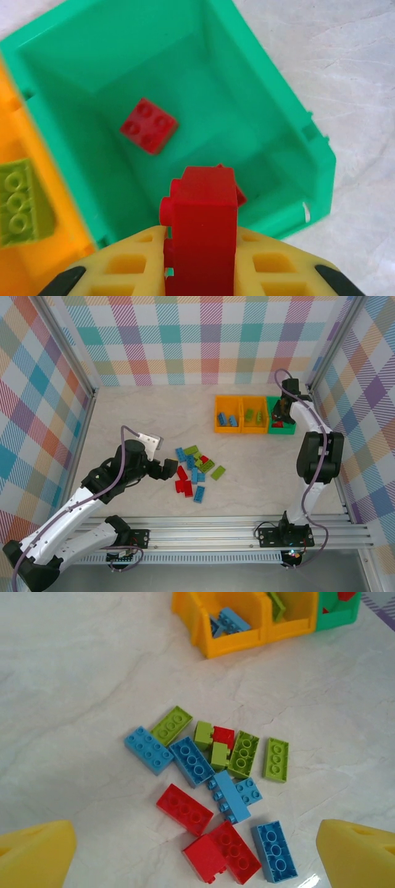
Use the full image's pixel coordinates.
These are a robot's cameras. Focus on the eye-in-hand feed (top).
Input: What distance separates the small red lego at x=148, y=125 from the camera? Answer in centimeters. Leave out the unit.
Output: 17.8
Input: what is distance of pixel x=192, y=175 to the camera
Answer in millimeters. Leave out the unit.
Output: 87
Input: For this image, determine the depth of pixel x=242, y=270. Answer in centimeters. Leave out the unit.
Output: 6.2
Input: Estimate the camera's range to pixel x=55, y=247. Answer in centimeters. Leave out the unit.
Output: 20.1
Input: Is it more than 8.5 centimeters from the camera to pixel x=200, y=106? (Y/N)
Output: Y
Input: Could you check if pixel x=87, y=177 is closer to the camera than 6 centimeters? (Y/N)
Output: N
